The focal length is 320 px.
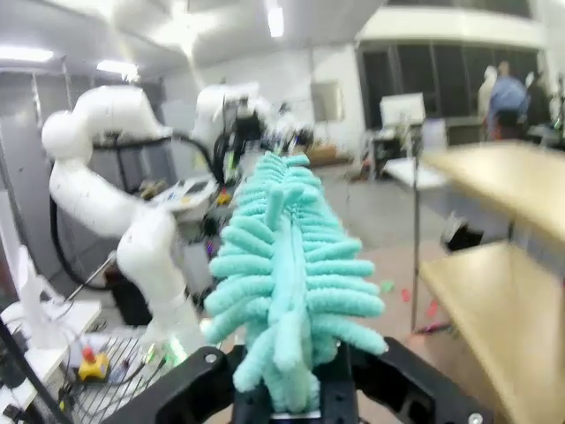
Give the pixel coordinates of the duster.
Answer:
[287, 266]

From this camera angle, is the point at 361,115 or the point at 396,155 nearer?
the point at 396,155

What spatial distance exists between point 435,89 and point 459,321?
767.6 cm

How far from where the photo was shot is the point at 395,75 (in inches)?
250.12

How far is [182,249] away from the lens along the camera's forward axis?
235.4cm

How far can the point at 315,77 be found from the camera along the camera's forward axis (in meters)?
5.954

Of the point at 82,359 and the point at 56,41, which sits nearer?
the point at 82,359

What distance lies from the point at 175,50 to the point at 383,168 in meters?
3.897

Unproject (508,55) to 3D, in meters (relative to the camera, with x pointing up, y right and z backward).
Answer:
(3.894, 5.332, -5.401)

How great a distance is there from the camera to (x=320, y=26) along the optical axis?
14.047ft

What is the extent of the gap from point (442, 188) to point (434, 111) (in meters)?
6.348

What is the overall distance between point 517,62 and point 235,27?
6.577 meters

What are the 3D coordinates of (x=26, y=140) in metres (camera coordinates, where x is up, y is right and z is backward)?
(0.798, -2.567, -2.348)

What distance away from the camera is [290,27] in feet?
13.537

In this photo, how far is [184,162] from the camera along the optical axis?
382.1 centimetres

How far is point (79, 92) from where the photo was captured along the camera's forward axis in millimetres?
3143

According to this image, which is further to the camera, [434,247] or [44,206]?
[44,206]

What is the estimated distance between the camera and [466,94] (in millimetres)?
6339
